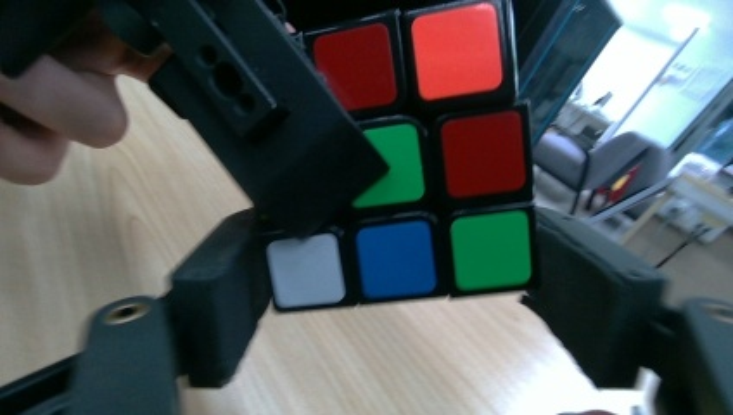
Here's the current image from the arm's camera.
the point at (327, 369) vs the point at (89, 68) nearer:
the point at (89, 68)
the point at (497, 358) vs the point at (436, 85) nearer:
the point at (436, 85)
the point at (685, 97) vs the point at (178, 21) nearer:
the point at (178, 21)
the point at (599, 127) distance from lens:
407 cm
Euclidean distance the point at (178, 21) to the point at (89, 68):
7 cm
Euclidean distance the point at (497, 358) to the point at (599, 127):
466 cm
